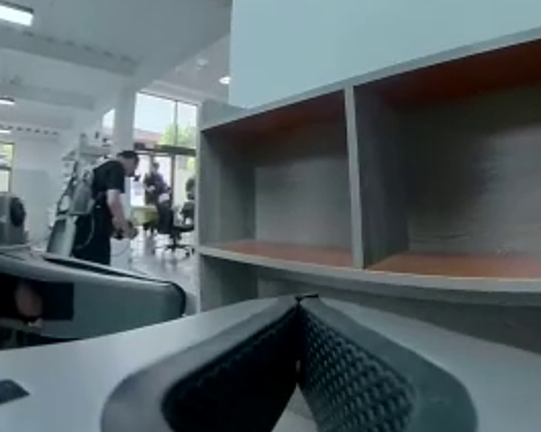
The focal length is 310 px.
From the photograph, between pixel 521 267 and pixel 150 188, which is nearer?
pixel 521 267

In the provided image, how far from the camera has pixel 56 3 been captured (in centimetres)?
205.3

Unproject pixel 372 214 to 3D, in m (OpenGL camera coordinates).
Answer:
(0.114, -0.001, -0.338)

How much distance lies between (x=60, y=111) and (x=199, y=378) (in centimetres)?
499.0

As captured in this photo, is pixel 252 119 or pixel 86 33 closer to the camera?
pixel 252 119

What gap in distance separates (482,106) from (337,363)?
1.243 feet

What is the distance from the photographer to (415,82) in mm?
300

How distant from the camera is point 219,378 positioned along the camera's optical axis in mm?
81

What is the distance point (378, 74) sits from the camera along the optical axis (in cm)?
29.9

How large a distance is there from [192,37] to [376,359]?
323.7 cm

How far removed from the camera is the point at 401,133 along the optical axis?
394 mm

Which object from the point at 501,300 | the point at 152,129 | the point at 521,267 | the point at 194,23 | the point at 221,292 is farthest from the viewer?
the point at 152,129

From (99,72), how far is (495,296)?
4.196 meters

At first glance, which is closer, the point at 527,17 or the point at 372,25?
the point at 527,17

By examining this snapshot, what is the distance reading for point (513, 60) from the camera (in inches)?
8.80

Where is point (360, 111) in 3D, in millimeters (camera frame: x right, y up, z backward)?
(101, 116, -321)

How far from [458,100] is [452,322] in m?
0.296

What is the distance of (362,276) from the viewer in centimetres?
32.6

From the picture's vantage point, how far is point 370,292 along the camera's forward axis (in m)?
0.457

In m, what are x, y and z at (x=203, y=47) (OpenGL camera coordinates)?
(-0.675, 1.561, -2.608)

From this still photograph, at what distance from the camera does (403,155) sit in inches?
15.74

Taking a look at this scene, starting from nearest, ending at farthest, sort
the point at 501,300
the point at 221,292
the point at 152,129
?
the point at 501,300
the point at 221,292
the point at 152,129

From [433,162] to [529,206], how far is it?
0.135 meters
